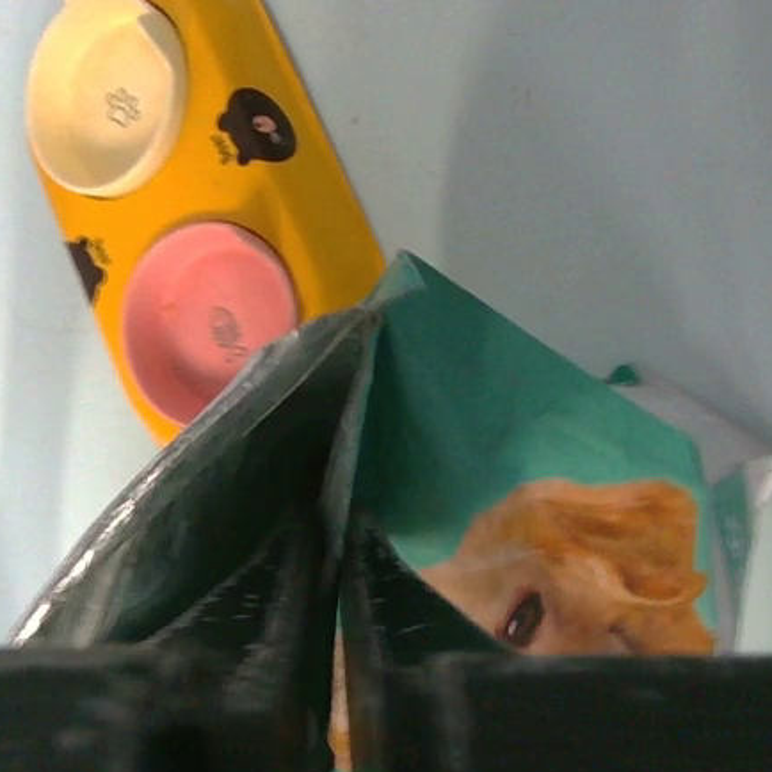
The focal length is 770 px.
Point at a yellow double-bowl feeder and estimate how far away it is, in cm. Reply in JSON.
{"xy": [209, 214], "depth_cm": 46.9}
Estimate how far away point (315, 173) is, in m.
0.466
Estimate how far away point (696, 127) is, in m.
0.387
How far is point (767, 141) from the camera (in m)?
0.374
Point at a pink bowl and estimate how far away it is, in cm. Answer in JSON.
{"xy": [209, 303], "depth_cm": 50.1}
